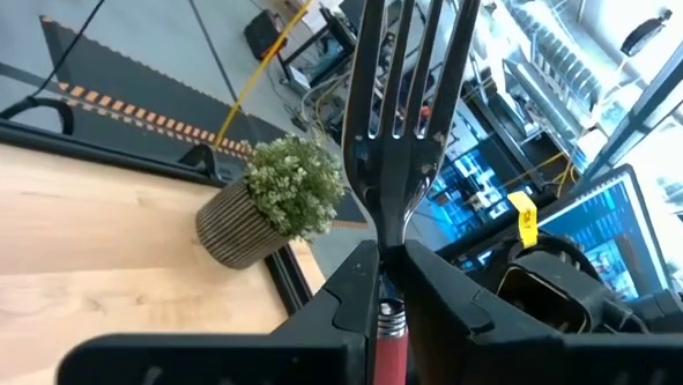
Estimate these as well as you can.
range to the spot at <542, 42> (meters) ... 3.996
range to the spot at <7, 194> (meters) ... 0.391
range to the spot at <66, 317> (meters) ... 0.367
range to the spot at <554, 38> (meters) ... 3.847
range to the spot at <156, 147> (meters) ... 1.906
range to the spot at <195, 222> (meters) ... 0.595
